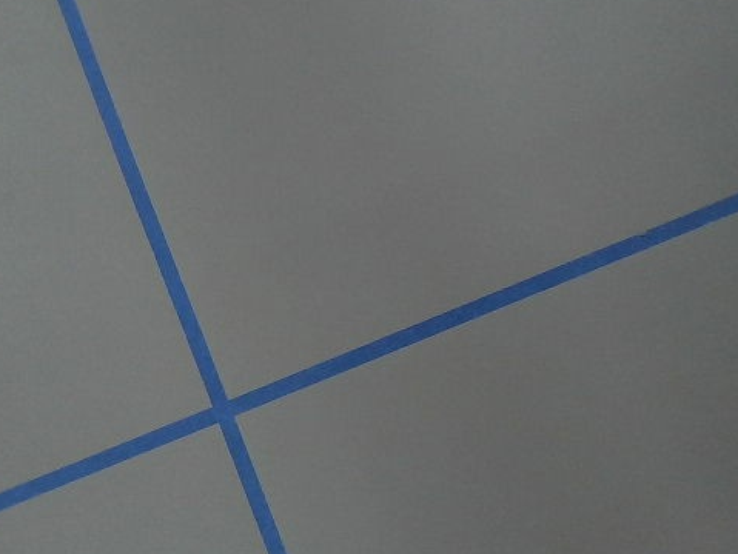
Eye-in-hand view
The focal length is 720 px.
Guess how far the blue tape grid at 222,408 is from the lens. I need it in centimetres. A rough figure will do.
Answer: roughly 42cm
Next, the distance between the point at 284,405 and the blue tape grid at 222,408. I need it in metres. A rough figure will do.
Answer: roughly 0.04m
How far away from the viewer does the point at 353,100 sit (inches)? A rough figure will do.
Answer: roughly 17in
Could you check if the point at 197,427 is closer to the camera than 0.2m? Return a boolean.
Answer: false
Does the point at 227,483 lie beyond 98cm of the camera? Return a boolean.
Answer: false
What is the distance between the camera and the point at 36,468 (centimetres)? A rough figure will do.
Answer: roughly 42cm
